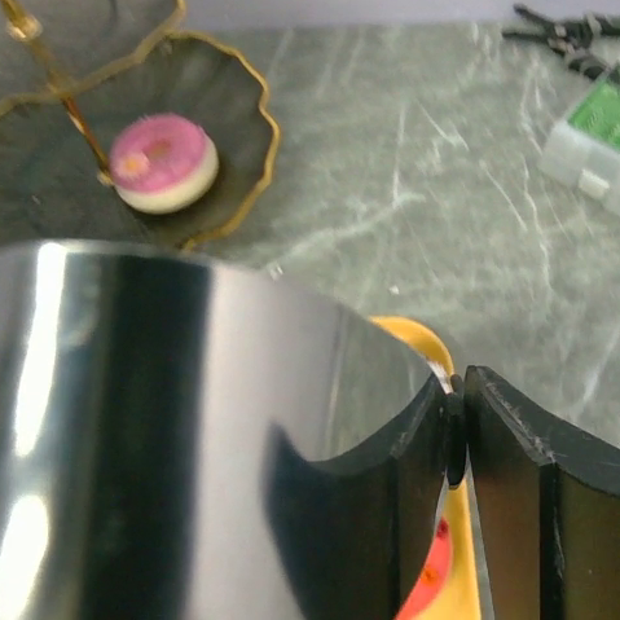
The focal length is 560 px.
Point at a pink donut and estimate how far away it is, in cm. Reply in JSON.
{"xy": [165, 163], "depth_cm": 35.5}
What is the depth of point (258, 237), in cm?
37.6
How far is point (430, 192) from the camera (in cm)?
39.8
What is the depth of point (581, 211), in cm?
39.2
